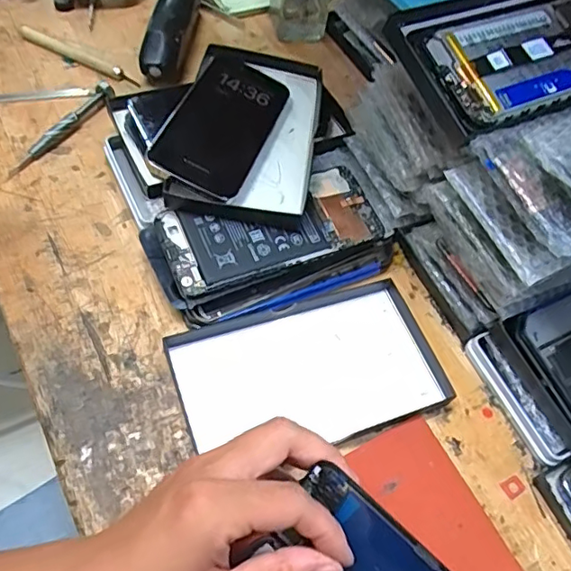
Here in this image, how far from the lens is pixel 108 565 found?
0.831ft

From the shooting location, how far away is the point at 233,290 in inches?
15.33

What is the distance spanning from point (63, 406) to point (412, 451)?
0.225 meters

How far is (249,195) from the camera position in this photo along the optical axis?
1.327 ft

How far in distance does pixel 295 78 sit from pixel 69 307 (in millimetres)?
266

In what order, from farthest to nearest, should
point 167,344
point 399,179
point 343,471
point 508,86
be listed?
point 399,179 > point 167,344 > point 508,86 > point 343,471

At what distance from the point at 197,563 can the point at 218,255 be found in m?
0.202

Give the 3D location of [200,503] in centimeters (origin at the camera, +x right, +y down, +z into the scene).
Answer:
(-3.8, 9.7, 24.7)

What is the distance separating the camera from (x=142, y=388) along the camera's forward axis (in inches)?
14.21

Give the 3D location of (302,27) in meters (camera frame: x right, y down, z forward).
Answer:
(0.017, -0.265, 0.569)

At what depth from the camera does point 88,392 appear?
13.93 inches

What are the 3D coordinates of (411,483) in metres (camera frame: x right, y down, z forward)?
(0.080, 0.125, 0.351)

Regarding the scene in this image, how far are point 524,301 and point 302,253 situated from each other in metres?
0.159

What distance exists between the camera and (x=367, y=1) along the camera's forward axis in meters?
0.537

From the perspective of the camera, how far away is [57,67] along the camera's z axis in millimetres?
498

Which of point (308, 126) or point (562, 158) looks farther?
point (308, 126)

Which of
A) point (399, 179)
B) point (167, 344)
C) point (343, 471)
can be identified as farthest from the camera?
point (399, 179)

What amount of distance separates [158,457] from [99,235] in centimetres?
17.4

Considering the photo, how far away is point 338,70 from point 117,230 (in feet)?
0.922

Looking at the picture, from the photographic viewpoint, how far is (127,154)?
0.447 metres

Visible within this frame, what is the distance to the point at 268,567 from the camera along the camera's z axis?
264 mm

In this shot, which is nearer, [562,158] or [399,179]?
[562,158]

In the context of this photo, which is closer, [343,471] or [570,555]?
[343,471]
